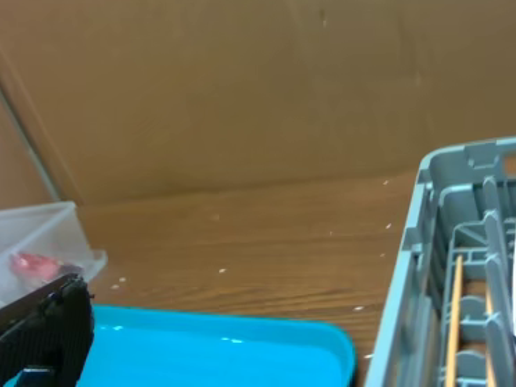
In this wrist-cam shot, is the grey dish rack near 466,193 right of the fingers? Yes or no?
yes

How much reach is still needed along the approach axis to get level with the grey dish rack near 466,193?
31.5 cm

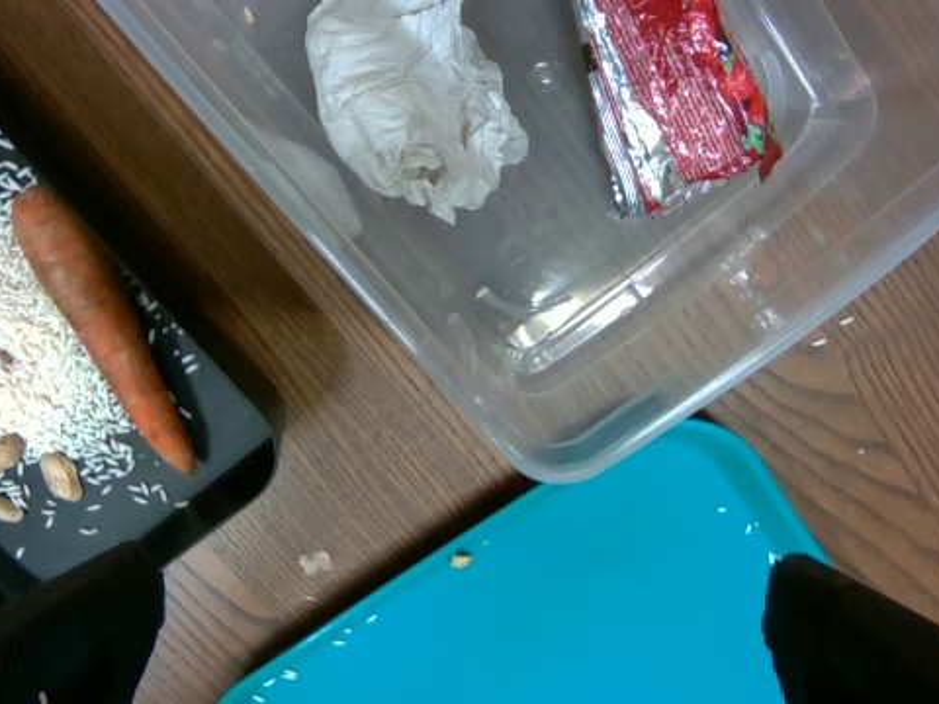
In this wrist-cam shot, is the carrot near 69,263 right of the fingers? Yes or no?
no

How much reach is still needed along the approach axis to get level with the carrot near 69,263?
15.5 cm

